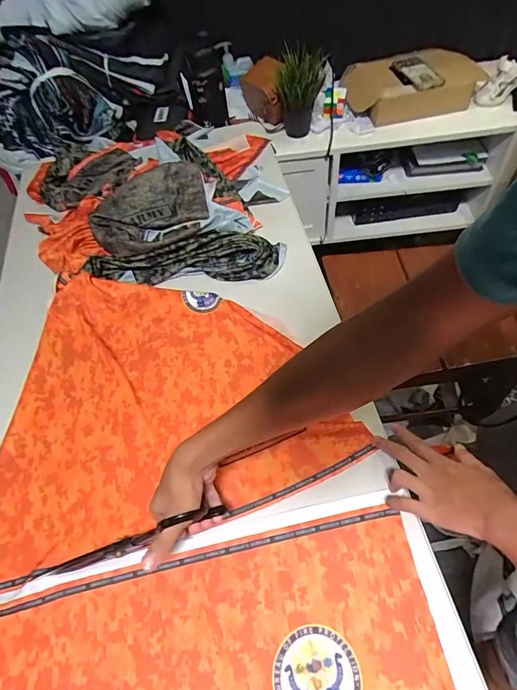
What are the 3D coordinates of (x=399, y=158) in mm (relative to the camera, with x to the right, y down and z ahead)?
(406, -540, 1186)

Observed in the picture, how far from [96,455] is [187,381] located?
0.164 metres

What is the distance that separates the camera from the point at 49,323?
691 millimetres

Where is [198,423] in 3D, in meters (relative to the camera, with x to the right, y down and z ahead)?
(-0.086, 0.113, 0.591)

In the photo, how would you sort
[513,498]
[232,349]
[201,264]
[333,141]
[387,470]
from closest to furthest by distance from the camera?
[513,498] → [387,470] → [232,349] → [201,264] → [333,141]

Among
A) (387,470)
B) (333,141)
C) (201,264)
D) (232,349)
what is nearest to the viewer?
(387,470)

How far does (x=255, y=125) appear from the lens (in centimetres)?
99.5

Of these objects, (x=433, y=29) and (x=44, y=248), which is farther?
(x=433, y=29)

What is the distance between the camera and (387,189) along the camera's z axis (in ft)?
4.064

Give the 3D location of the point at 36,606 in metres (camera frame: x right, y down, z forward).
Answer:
(-0.259, 0.304, 0.477)

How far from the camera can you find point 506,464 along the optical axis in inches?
46.77

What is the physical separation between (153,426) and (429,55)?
1228 mm

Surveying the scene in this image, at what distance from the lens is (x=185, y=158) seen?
2.661 feet

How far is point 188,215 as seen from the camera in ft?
2.482

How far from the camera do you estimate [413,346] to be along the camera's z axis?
0.323 meters

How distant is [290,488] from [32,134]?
1.029 meters

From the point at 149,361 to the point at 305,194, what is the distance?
2.614 ft

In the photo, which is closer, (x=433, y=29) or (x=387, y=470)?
(x=387, y=470)

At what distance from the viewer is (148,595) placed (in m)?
0.475

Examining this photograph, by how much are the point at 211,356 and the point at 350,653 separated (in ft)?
1.363

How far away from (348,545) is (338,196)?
104.5 cm

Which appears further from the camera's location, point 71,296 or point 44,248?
point 44,248

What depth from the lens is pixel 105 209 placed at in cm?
75.7
